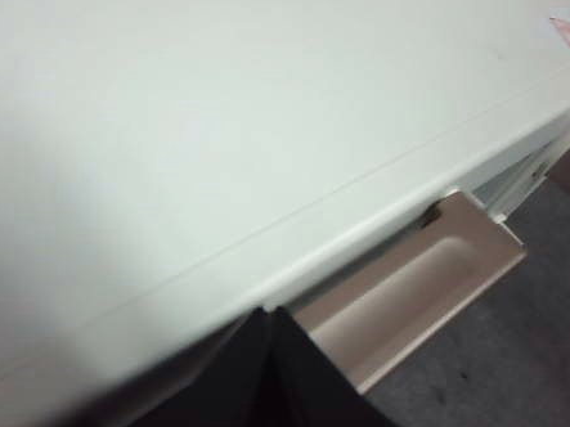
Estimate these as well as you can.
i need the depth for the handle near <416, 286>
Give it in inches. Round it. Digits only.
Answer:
6
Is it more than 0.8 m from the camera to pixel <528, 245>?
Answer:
No.
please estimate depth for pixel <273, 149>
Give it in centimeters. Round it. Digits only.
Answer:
15
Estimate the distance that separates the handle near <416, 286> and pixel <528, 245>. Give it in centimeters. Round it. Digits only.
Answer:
33
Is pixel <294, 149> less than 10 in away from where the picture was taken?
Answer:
Yes.
